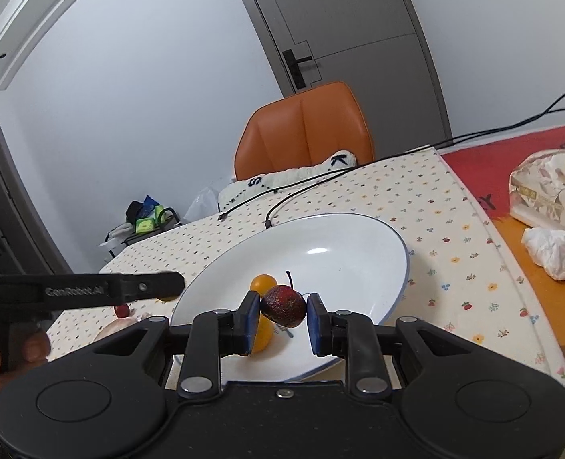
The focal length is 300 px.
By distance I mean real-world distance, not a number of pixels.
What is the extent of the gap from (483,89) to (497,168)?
89.9cm

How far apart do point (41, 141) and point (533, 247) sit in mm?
2960

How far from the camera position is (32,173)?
2025mm

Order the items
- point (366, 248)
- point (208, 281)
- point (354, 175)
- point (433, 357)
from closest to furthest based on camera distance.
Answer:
1. point (433, 357)
2. point (366, 248)
3. point (208, 281)
4. point (354, 175)

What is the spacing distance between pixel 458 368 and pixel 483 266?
0.18 metres

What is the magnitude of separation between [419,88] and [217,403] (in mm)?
1752

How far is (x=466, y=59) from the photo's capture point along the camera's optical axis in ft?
3.02

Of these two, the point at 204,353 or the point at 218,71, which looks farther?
the point at 218,71

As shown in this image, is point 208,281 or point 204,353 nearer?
point 204,353

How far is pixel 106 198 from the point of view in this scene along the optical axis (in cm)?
205.9

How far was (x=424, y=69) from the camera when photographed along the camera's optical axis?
1.34 meters

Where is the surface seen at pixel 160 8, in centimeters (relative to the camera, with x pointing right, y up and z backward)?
(-75.5, 135.6, -135.1)

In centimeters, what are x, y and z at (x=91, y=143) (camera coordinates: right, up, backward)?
(-142.9, 63.7, -184.8)

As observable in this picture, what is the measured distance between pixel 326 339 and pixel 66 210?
2.88 meters

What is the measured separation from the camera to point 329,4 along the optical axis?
1.25 m

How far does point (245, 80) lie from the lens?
154.1 cm

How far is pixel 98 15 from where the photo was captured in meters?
1.36

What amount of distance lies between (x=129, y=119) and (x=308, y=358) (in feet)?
6.67

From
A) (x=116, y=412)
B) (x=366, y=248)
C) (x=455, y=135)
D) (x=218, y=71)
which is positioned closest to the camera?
(x=116, y=412)

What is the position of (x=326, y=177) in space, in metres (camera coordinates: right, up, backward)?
(0.079, 0.092, -0.526)

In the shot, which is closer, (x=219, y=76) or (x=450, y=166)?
(x=450, y=166)

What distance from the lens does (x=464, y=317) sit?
170 millimetres

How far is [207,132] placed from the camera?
1.72 meters
